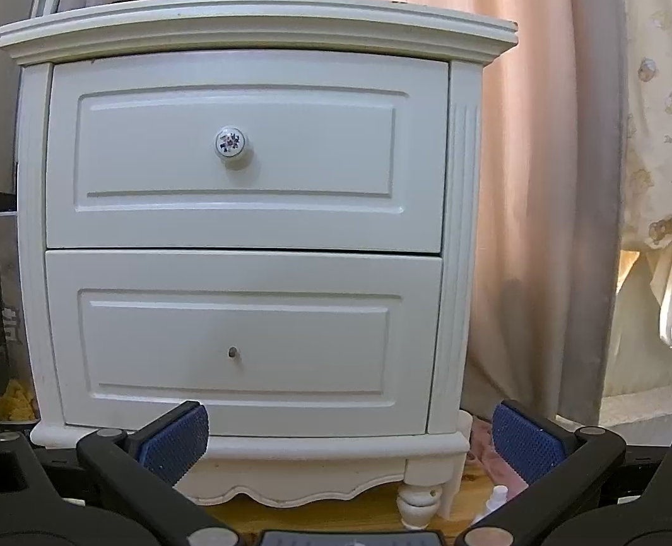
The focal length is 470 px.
In camera coordinates, the pink curtain at (x=526, y=120) has a depth of 92.7 cm.
In camera coordinates, the spot at pixel (x=631, y=365) has a depth of 117.2 cm.
In camera coordinates, the round patterned knob at (x=229, y=143) has a depth of 39.5 cm.
In camera coordinates, the spot at pixel (x=394, y=194) has a depth of 43.9 cm.
In camera coordinates, the bottom drawer at (x=241, y=344) has a depth of 44.3 cm.
In camera coordinates, the white two-drawer nightstand at (x=253, y=28) has a depth of 38.0 cm.
